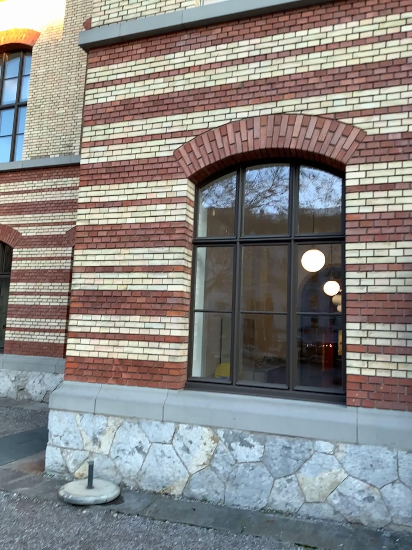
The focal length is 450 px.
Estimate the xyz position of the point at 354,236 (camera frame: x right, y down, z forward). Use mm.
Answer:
(1477, -324, 4504)

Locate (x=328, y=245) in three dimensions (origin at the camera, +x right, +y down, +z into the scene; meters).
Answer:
(1.28, -0.25, 4.73)

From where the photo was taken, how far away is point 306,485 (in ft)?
13.5

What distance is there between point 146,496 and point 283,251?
281cm

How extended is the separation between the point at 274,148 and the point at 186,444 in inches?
126

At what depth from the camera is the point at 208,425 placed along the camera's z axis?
4555 mm

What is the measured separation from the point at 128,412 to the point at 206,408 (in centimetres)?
88

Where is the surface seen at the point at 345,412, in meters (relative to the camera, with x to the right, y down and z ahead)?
(1.29, 1.32, 4.18)

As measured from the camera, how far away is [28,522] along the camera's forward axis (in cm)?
372

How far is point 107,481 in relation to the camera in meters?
4.54

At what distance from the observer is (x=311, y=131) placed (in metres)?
4.74

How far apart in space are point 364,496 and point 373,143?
329 centimetres

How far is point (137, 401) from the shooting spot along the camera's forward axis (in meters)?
4.85

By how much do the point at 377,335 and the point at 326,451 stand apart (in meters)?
1.17

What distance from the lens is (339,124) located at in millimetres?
4664

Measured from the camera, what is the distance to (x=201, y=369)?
4992 millimetres

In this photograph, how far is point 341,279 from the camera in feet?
14.9

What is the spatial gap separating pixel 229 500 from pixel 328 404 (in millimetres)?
1304
